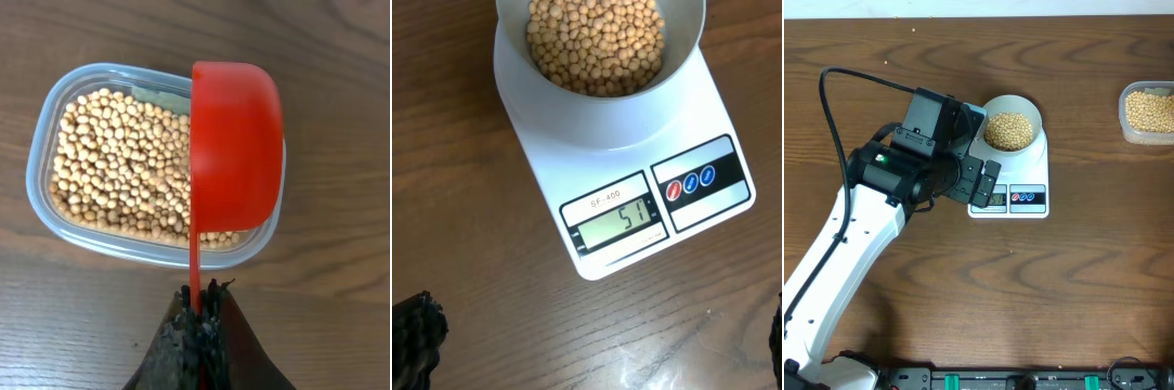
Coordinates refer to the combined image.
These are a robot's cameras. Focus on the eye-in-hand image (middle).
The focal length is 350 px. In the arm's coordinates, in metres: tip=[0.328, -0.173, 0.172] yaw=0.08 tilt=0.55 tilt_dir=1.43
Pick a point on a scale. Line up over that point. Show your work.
Scale: pixel (722, 119)
Spot straight below the gripper: (578, 260)
Error right in the picture ≈ 0.107 m
Error up in the picture ≈ 0.107 m
Picture right, in the arm's axes = (cos(yaw), sin(yaw)) = (cos(0.08), sin(0.08)) = (0.997, 0.080)
Picture up, in the arm's axes = (-sin(yaw), cos(yaw)) = (-0.080, 0.997)
Move = error right × picture right + error up × picture up = 0.107 × (0.997, 0.080) + 0.107 × (-0.080, 0.997) = (0.098, 0.115) m
New position = tip + move = (0.328, -0.173) + (0.098, 0.115) = (0.426, -0.058) m
Length of the move = √(0.098² + 0.115²) = 0.151 m
Lined up before the move (within 0.02 m)? 0.151 ≥ 0.02, so no
